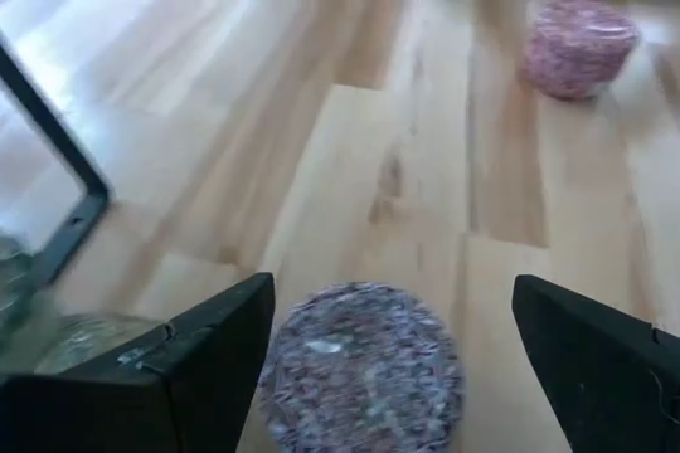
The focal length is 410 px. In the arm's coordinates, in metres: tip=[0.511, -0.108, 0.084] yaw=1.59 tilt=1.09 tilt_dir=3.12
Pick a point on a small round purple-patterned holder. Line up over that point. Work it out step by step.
Small round purple-patterned holder: pixel (363, 365)
Where the gripper would land: (389, 328)
Offset right in the image ≈ -0.007 m
Offset up in the image ≈ -0.012 m
Image right, in the arm's axes = (cos(yaw), sin(yaw)) = (cos(1.59), sin(1.59)) = (-0.019, 1.000)
Image up, in the arm's axes = (-sin(yaw), cos(yaw)) = (-1.000, -0.019)
Move = offset right * image right + offset up * image up = -0.007 * (-0.019, 1.000) + (-0.012) * (-1.000, -0.019) = (0.012, -0.007) m
Goal = tip + move = (0.511, -0.108) + (0.012, -0.007) = (0.523, -0.115) m
Length of the move = sqrt(0.012^2 + (-0.007)^2) = 0.014 m
Already lined up (within 0.02 m)? 0.014 < 0.02, so yes
